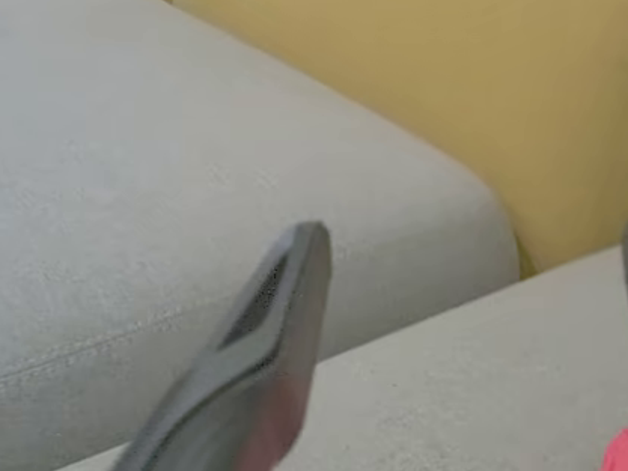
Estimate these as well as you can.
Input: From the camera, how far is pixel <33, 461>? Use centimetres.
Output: Pixel <33, 461> sits about 48.9 centimetres away.
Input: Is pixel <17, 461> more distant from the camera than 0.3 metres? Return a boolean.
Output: true
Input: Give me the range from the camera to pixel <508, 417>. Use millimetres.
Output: It's roughly 370 millimetres from the lens.
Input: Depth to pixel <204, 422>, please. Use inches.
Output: That's 3.1 inches.
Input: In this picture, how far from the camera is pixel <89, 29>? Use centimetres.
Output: Pixel <89, 29> sits about 96.0 centimetres away.
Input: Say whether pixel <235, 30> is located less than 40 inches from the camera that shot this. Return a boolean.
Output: false
